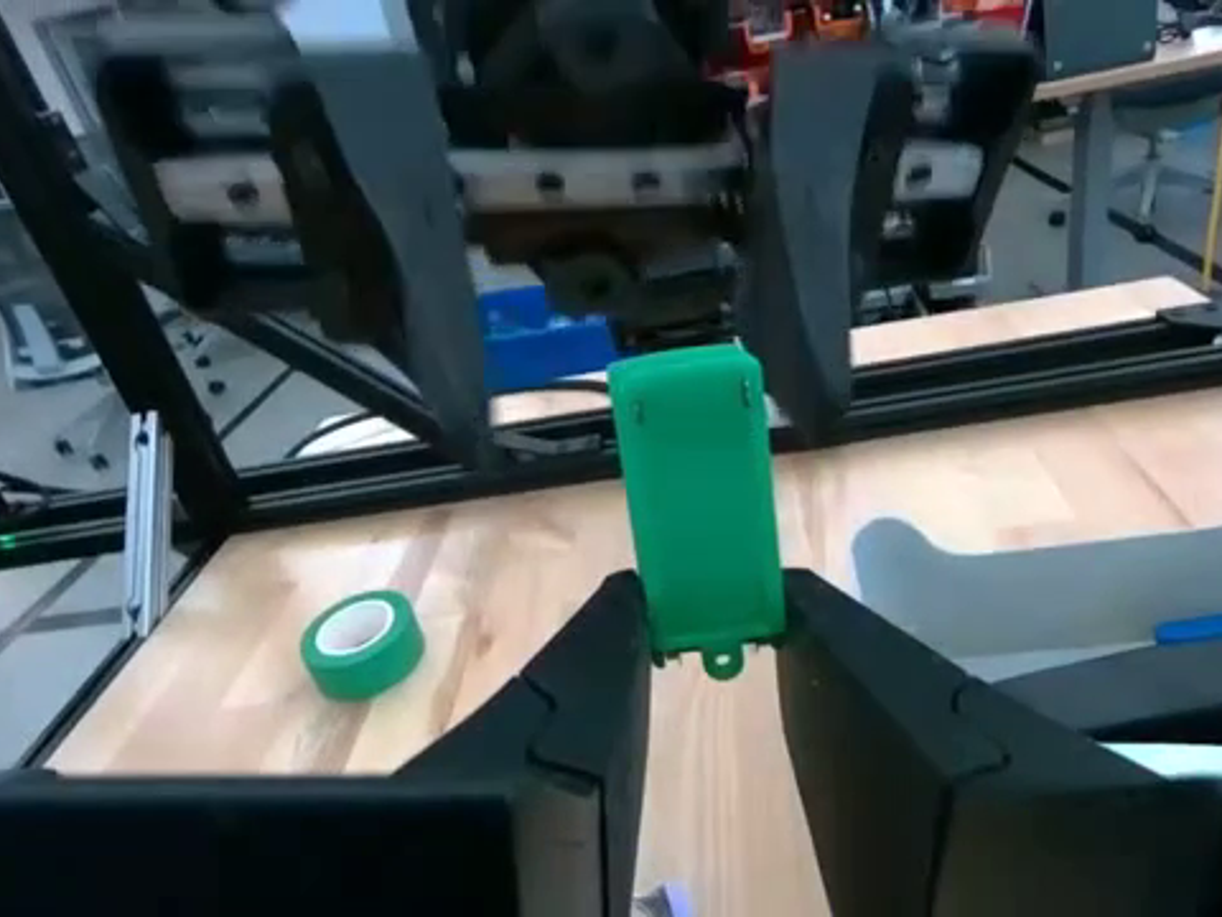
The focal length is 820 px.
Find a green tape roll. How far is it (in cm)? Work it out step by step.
Location: (362, 638)
Edges: (312, 671), (417, 619)
Apparent size = sqrt((417 - 312)**2 + (671 - 619)**2) = 117 px
Actual size ~ 5.8 cm
Distance = focal length * actual size / apparent size = 820 * 5.8 / 117 = 40.6 cm
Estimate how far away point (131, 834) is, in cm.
3.4
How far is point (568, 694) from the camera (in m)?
0.070
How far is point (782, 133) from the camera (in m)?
0.149
